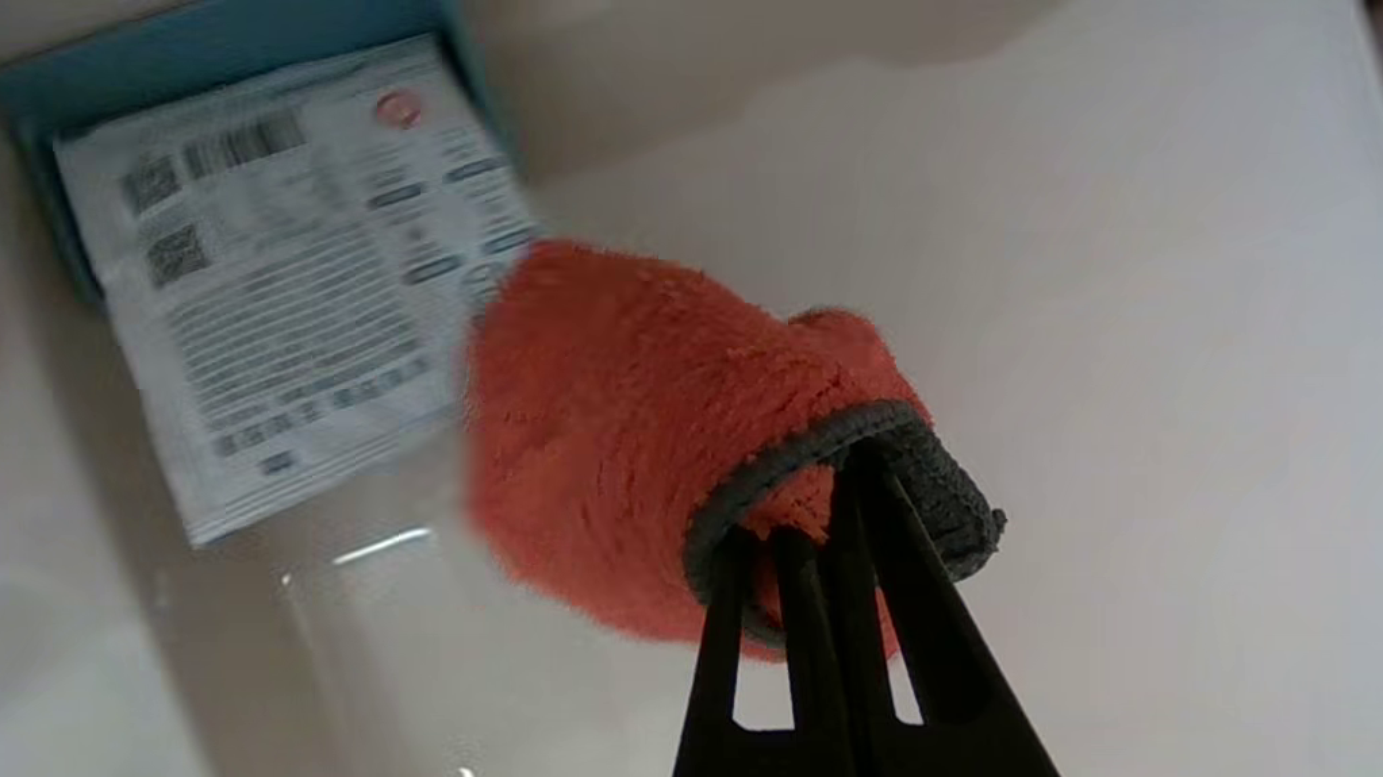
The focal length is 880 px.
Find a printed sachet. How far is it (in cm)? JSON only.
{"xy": [285, 256], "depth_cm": 22.5}
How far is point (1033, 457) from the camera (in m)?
0.271
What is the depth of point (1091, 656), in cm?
27.5
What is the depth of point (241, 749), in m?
0.240
